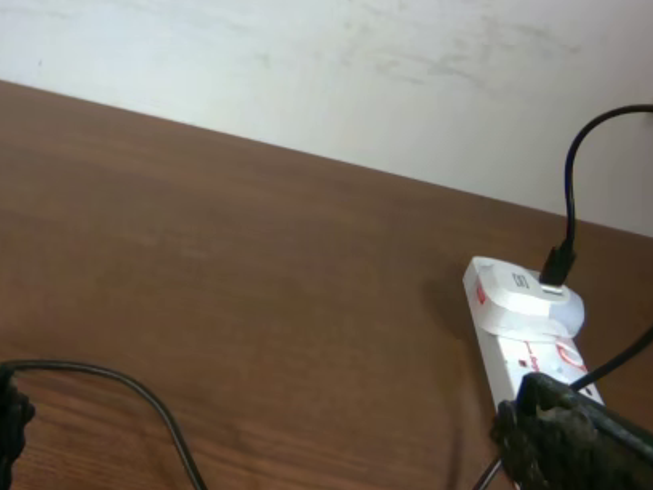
To be in line with the white adapter, the fingertips should slide one hundred seventy-five millimetres right.
The fingertips would come level with the white adapter after a forward move of two hundred eighteen millimetres.
